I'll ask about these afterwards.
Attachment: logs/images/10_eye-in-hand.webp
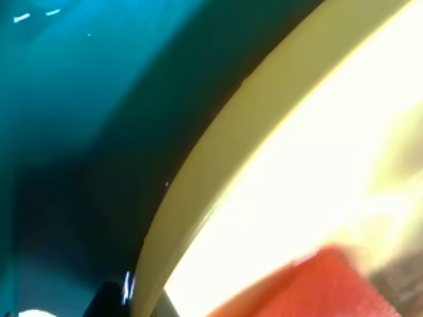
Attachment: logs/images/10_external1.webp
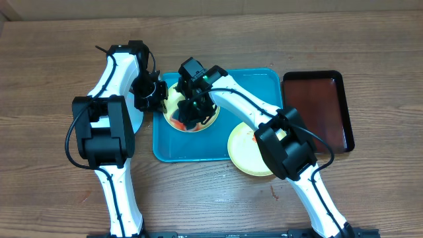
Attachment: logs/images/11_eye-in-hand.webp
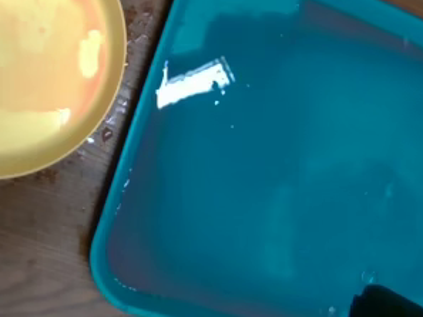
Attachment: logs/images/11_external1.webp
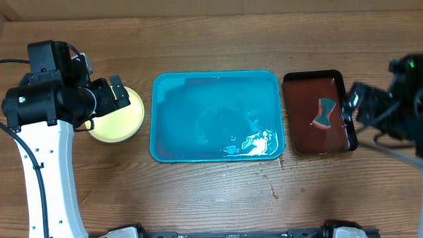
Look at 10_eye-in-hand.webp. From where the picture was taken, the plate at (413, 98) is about four inches away.
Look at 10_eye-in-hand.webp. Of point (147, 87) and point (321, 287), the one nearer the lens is point (147, 87).
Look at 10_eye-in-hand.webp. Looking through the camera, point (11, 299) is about three inches away.
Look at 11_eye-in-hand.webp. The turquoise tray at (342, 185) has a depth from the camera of seventeen inches.
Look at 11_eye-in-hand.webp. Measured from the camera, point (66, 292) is fourteen inches away.
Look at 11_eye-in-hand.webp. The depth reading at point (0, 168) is twelve inches.
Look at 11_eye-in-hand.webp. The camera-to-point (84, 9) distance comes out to twelve inches.
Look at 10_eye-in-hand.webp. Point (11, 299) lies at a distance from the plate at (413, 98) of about three inches.
